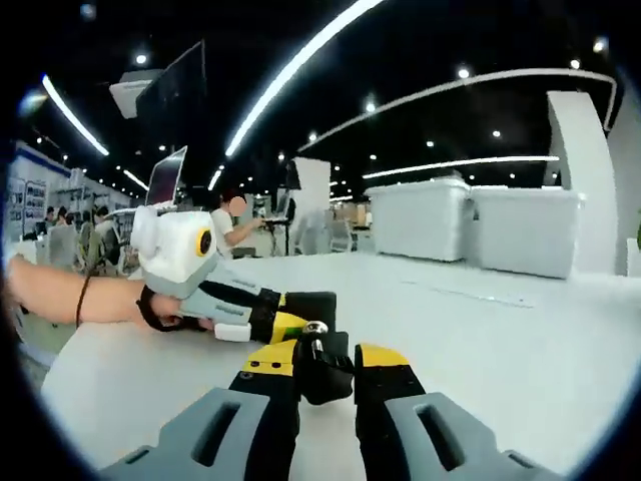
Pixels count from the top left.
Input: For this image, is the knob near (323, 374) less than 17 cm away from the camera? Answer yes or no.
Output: Yes.
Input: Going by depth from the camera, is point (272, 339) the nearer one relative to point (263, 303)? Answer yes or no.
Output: Yes.
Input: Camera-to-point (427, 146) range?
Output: Roughly 418.4 cm.
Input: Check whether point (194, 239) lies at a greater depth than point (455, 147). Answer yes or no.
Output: No.
